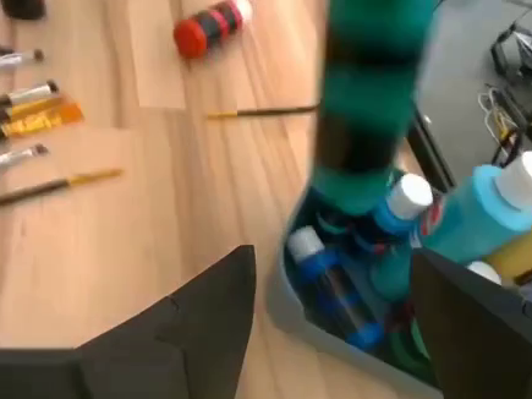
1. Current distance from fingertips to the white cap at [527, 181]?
6.4 in
